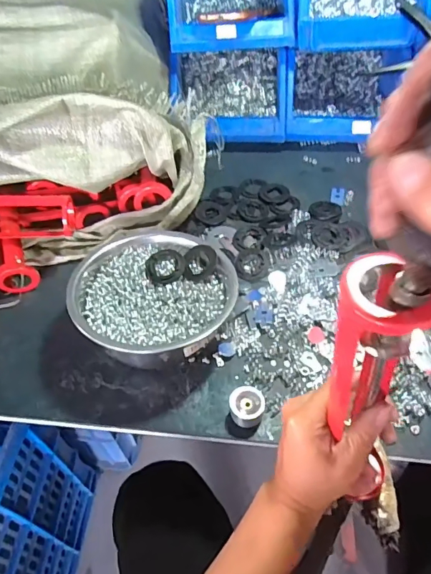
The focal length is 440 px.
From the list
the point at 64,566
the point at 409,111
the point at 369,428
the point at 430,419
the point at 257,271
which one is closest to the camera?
the point at 409,111

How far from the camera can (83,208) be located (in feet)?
2.111

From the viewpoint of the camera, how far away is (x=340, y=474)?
0.317m

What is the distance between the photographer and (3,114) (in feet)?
1.652

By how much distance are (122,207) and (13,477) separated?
445 millimetres

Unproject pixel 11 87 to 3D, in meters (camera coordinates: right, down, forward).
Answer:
(-0.279, -0.273, 0.605)

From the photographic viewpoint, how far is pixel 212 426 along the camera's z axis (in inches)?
18.56

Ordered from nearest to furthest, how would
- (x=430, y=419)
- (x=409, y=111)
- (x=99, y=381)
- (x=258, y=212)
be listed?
1. (x=409, y=111)
2. (x=430, y=419)
3. (x=99, y=381)
4. (x=258, y=212)

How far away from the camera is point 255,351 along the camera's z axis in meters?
0.521

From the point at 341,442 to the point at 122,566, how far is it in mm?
399

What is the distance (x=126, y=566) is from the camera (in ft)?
1.827

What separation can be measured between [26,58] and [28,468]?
0.632 m

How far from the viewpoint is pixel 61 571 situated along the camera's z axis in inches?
33.00

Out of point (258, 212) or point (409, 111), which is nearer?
point (409, 111)

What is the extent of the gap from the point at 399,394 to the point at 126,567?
39.9 cm

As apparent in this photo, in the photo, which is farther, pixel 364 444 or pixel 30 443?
pixel 30 443

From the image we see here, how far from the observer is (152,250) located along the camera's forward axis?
570mm

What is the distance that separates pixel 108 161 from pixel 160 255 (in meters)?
0.148

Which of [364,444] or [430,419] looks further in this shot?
[430,419]

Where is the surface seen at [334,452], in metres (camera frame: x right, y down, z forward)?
(0.086, 0.120, 0.320)

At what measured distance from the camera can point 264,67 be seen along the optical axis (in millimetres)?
778

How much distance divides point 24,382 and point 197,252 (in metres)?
0.256

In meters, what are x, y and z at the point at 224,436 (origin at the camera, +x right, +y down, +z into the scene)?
(0.009, 0.157, 0.464)
